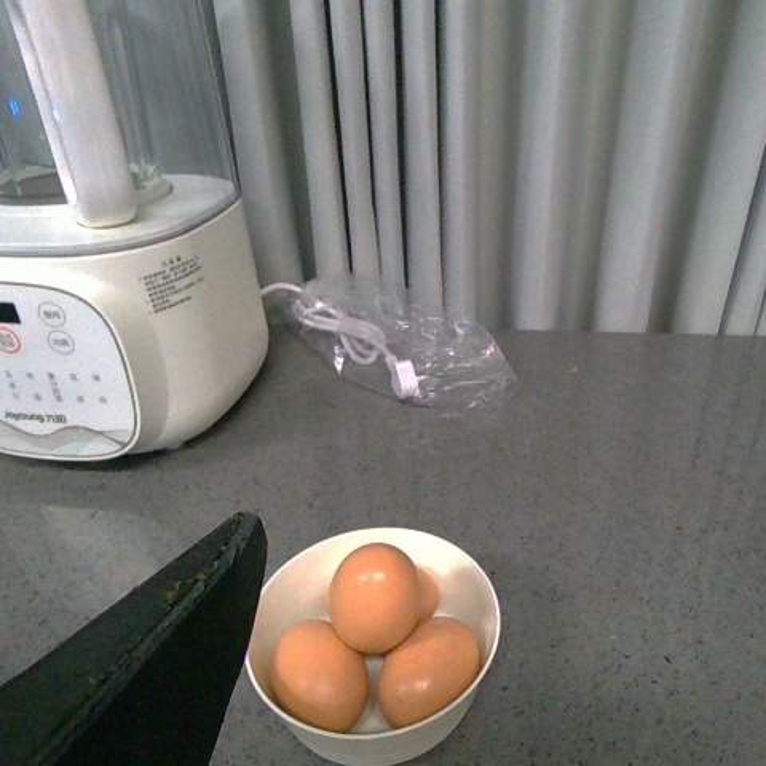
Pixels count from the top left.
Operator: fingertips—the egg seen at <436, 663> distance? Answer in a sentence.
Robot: The Euclidean distance from the gripper fingertips to the egg seen at <436, 663> is 20.7 cm.
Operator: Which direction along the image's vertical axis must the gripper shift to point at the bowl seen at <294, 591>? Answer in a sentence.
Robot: To aim directly at the bowl seen at <294, 591>, the end effector must shift, in its own camera frame, down.
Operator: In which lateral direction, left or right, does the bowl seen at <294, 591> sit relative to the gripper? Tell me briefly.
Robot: The bowl seen at <294, 591> lies to the gripper's left.
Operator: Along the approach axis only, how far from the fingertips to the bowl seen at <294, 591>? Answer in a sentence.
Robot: Ignoring sideways offset, the bowl seen at <294, 591> is ahead of the fingertips along the gripper's pointing direction by 15.3 cm.
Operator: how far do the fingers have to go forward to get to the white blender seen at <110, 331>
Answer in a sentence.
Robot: Looking down the gripper's axis, the fingertips are behind the white blender seen at <110, 331> by 28.1 cm.
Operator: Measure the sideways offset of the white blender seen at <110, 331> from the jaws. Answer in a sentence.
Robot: With respect to the gripper tips, the lateral displacement of the white blender seen at <110, 331> is 22.6 cm to the left.
